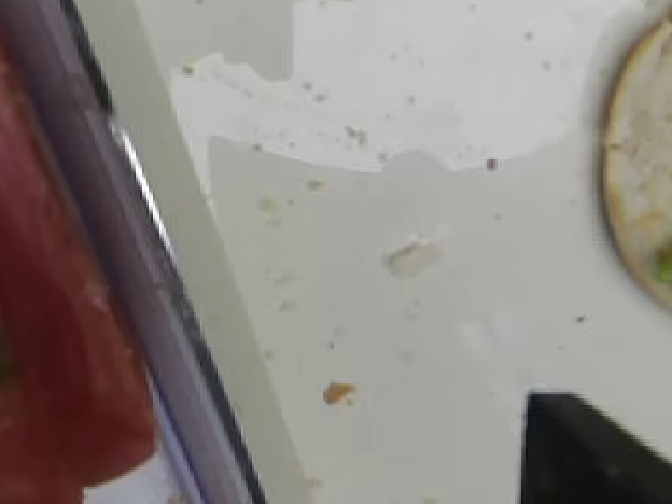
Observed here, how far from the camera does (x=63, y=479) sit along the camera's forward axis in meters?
0.165

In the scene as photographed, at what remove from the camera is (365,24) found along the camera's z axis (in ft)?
0.658

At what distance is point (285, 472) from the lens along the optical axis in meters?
0.241

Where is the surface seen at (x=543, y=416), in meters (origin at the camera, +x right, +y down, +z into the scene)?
(0.022, 0.017, 0.114)

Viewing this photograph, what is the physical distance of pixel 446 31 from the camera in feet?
0.670

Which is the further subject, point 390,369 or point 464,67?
point 390,369

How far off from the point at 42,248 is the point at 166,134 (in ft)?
0.224

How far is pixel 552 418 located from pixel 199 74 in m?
0.111

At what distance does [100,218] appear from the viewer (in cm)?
20.2

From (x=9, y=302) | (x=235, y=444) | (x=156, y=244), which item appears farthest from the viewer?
(x=235, y=444)

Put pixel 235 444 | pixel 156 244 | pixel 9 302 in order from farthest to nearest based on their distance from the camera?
pixel 235 444 → pixel 156 244 → pixel 9 302

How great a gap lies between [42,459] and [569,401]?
0.281ft

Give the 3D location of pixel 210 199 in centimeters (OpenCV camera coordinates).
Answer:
(-2.5, -1.1, 20.9)

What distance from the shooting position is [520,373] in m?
0.243

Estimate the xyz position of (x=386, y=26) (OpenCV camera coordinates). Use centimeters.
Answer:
(1.0, -4.3, 20.1)

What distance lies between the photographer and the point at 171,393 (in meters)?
0.225

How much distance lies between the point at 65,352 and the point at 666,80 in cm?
12.7

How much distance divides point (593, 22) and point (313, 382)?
94 millimetres

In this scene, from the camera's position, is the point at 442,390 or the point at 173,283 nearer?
the point at 173,283

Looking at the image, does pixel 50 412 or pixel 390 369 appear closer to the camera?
pixel 50 412

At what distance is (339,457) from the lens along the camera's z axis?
0.243 meters

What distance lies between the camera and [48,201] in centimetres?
13.8
